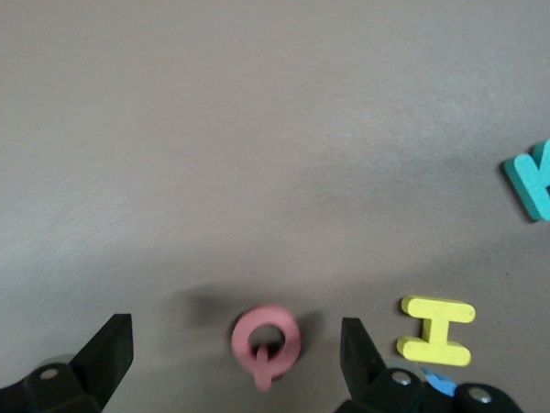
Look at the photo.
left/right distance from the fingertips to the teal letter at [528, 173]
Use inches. Right 5.4 inches.
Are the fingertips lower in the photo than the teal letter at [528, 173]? Yes.
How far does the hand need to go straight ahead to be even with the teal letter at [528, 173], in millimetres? 8 millimetres.
